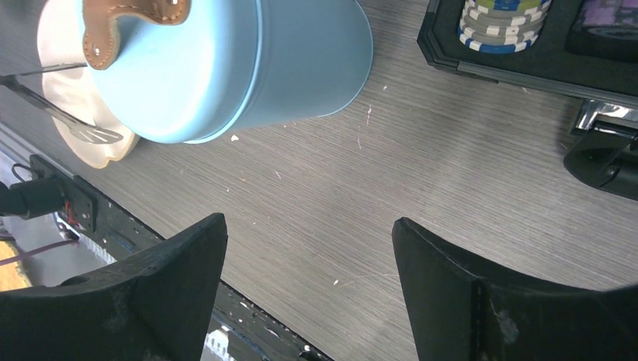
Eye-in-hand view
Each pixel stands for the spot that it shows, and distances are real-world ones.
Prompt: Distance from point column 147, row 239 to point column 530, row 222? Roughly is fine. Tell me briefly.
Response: Straight line: 0.49 meters.

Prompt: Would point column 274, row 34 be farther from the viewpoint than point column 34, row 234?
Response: nope

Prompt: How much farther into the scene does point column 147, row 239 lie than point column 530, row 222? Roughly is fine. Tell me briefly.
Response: Approximately 0.26 meters.

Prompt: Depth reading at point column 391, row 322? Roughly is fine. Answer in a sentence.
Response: I'd say 0.31 meters.

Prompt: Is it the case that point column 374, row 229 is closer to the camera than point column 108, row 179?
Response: yep

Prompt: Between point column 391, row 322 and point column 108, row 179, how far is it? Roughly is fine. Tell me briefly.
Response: roughly 0.46 meters

